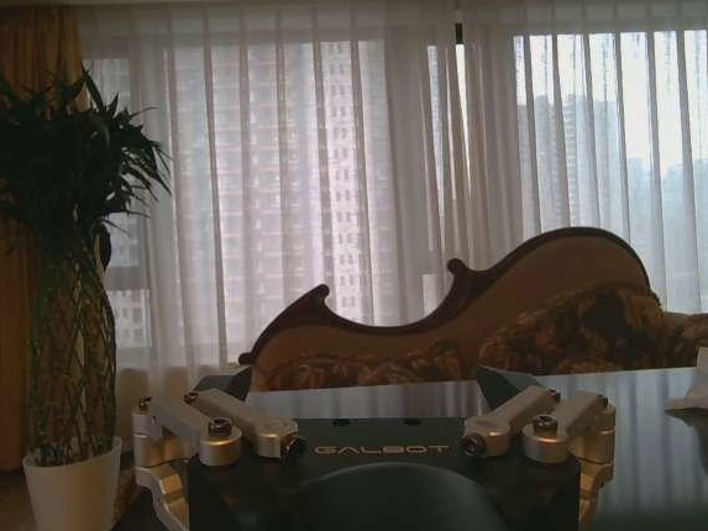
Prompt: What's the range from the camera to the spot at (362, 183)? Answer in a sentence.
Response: By my estimate, the spot at (362, 183) is 254 cm from the camera.

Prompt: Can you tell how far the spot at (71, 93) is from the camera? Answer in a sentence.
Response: The distance from the camera to the spot at (71, 93) is 165 cm.

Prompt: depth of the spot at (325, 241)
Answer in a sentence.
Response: From the lens, the spot at (325, 241) is about 253 cm away.

